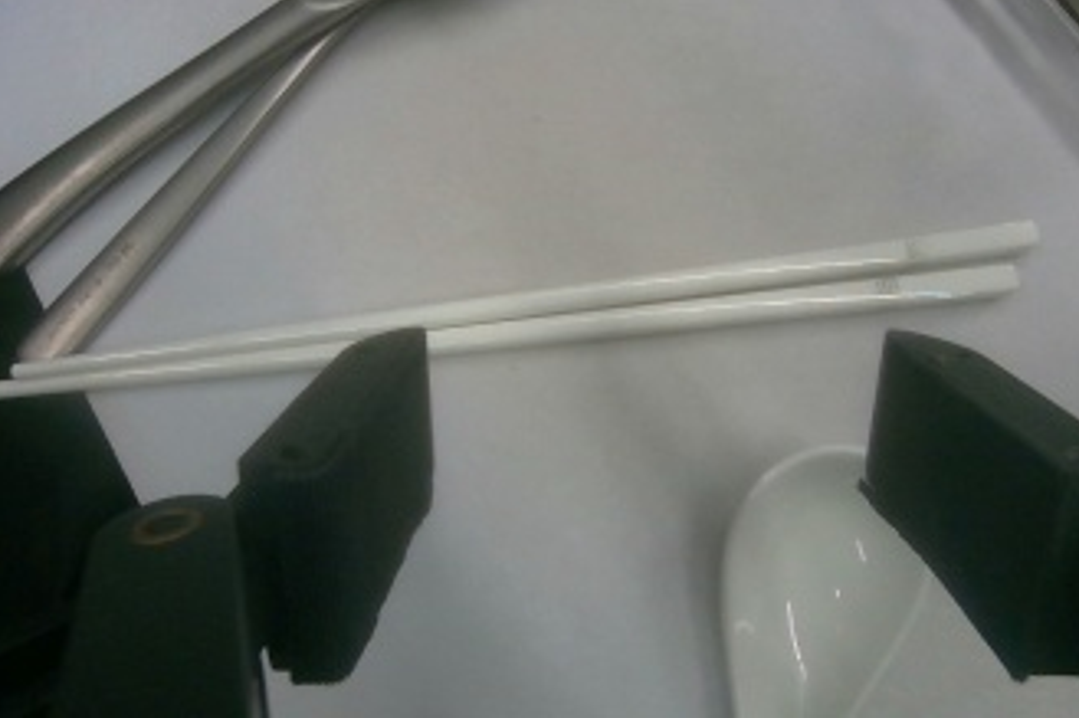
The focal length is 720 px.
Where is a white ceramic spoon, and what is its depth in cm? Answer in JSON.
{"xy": [824, 578], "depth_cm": 16.4}
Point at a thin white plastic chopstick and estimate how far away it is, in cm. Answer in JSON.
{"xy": [890, 293], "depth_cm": 17.7}
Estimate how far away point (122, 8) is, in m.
0.19
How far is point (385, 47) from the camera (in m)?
0.19
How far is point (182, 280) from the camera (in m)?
0.18
